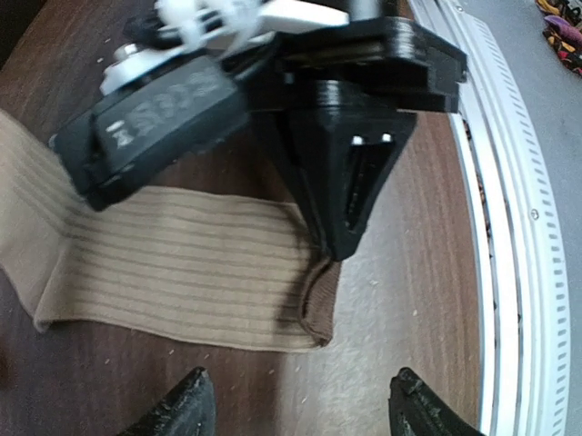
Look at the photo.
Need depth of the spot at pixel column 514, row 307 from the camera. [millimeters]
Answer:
190 millimeters, roughly.
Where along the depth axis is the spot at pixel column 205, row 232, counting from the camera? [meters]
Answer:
About 0.155 meters from the camera.
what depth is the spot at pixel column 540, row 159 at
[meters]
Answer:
It's roughly 0.242 meters from the lens.
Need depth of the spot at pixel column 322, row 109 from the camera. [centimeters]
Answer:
Approximately 9.7 centimeters.
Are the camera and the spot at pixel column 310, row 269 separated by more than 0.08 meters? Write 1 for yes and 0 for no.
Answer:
1
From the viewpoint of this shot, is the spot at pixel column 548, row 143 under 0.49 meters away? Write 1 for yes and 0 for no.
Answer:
1
